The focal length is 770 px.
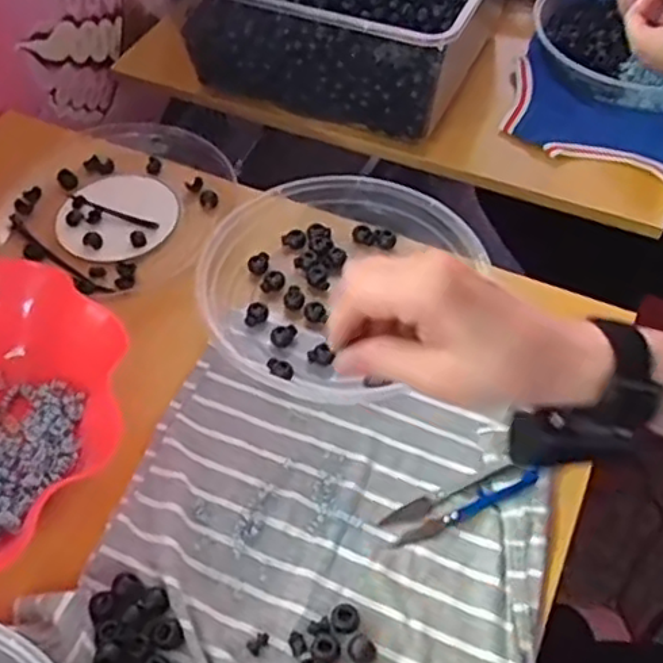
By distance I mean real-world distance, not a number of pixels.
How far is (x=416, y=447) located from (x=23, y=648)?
0.256 m

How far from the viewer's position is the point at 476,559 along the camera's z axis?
1.506 feet

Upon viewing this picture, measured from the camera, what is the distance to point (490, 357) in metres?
0.372

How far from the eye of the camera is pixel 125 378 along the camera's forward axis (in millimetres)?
521

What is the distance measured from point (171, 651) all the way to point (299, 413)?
0.163 m

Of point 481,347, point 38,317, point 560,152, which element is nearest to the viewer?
point 481,347

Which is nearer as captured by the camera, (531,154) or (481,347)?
(481,347)

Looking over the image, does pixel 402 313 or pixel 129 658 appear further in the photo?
pixel 129 658

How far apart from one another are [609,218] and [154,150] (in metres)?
0.418

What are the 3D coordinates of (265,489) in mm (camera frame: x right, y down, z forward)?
(-41, 97, 488)

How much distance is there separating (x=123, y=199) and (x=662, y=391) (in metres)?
0.451

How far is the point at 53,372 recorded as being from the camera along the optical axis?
1.719 feet

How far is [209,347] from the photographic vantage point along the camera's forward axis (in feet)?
1.800

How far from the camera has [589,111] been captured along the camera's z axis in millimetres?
760

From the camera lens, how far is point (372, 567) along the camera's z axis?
458mm

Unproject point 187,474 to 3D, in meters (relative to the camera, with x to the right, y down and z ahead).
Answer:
(-0.090, 0.089, 0.492)

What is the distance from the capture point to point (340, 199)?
0.614 metres

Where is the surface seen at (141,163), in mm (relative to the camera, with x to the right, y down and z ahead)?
(-168, -149, 677)

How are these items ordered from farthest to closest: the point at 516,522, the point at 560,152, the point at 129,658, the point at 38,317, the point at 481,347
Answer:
the point at 560,152 > the point at 38,317 > the point at 516,522 > the point at 129,658 > the point at 481,347

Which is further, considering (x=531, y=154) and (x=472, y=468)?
(x=531, y=154)

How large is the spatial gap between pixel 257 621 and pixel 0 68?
0.568 meters

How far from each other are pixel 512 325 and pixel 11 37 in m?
0.593

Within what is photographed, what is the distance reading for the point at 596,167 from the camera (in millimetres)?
730
